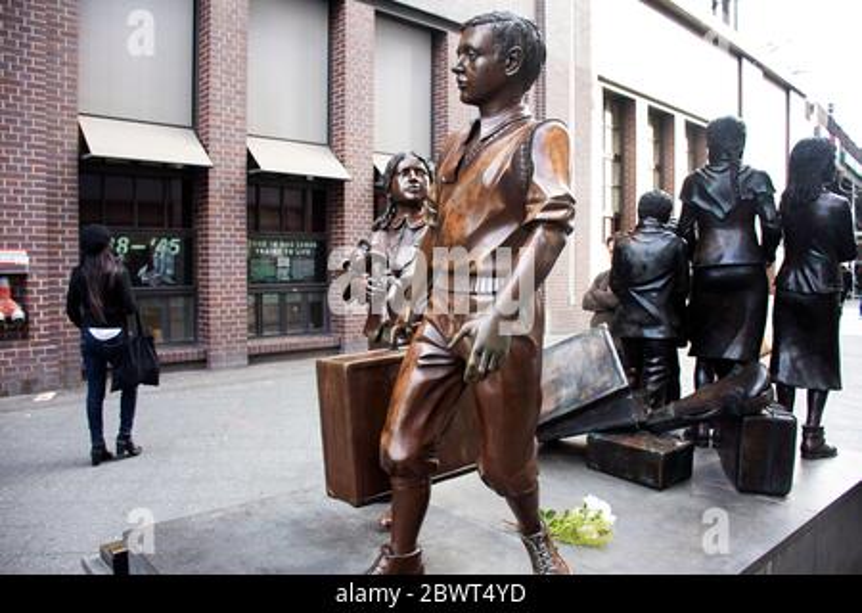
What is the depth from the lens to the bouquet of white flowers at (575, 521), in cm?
329.9
